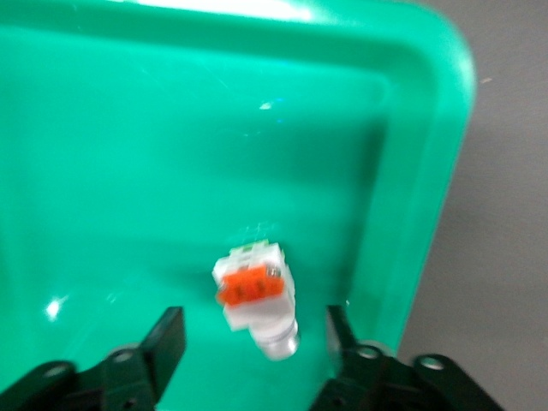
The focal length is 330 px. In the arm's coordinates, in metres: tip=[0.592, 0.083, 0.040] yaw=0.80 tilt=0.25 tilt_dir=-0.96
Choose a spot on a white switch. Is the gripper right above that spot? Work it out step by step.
White switch: at (255, 295)
Going straight down, the gripper lands at: (258, 316)
Gap right in the image ≈ -0.001 m
Gap up in the image ≈ 0.013 m
Image right, in the arm's axes = (cos(yaw), sin(yaw)) = (cos(0.80), sin(0.80)) = (0.697, 0.717)
Image up, in the arm's axes = (-sin(yaw), cos(yaw)) = (-0.717, 0.697)
Move = gap right × image right + gap up × image up = -0.001 × (0.697, 0.717) + 0.013 × (-0.717, 0.697) = (-0.010, 0.008) m
Target = tip + move = (0.592, 0.083) + (-0.010, 0.008) = (0.582, 0.091) m
Distance to move = √((-0.010)² + 0.008²) = 0.013 m
Lined up (within 0.02 m)? 0.013 < 0.02, so yes
